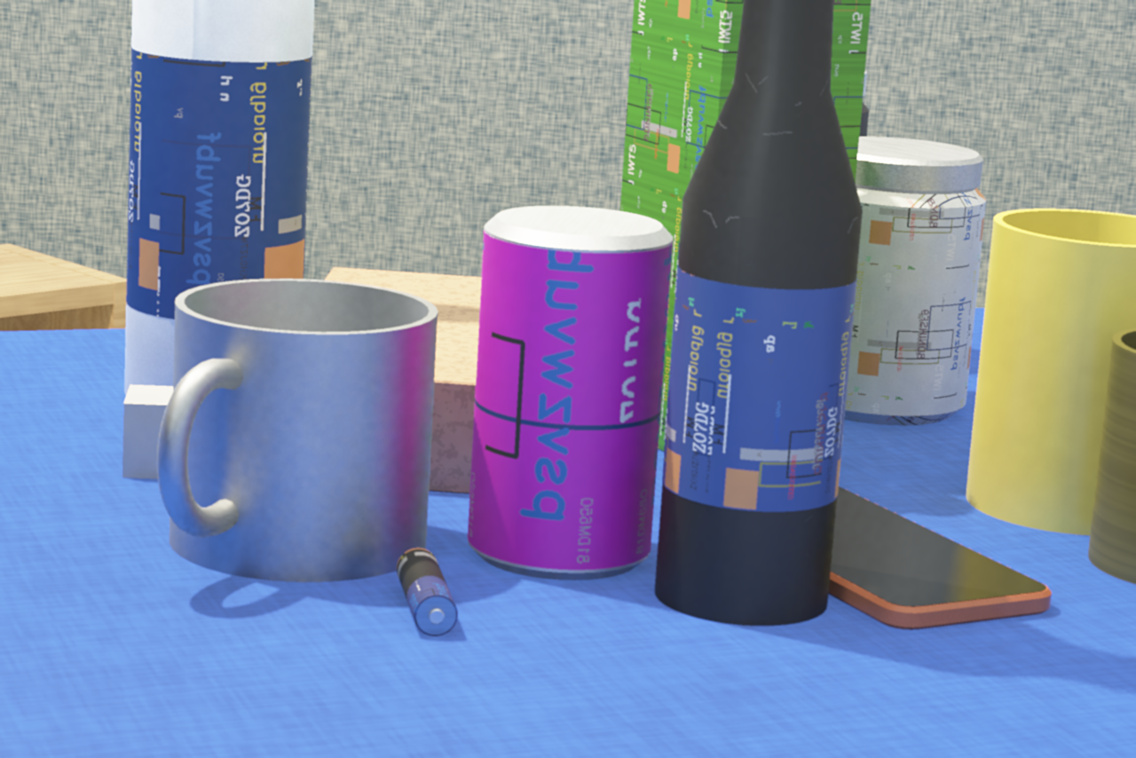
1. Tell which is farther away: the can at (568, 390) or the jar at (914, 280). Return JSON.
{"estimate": "jar"}
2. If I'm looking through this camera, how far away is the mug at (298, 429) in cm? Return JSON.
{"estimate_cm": 85.3}
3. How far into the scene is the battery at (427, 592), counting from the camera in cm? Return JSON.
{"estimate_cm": 82.0}
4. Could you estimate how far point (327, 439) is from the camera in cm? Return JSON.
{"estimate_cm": 85.6}
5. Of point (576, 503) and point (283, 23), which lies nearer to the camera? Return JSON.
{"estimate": "point (576, 503)"}
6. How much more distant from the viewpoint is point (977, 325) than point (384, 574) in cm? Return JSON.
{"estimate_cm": 48.1}
